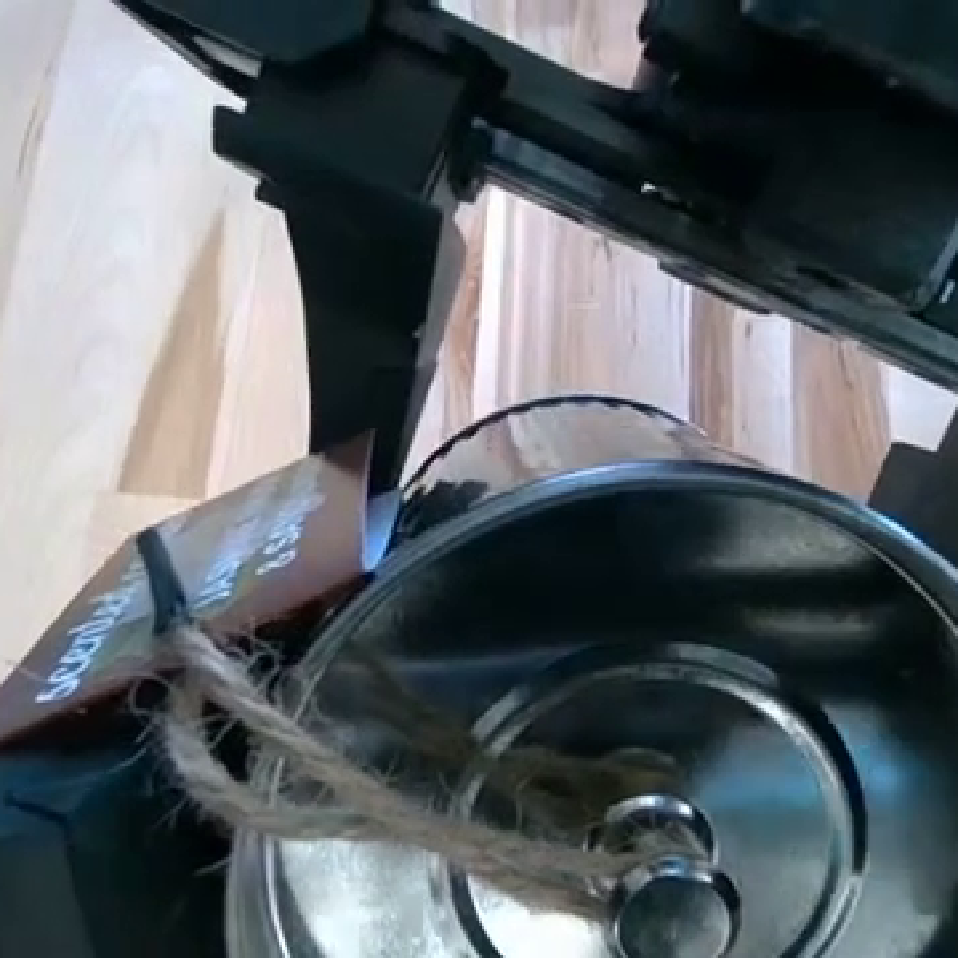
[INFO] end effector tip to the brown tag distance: 4.5 cm.
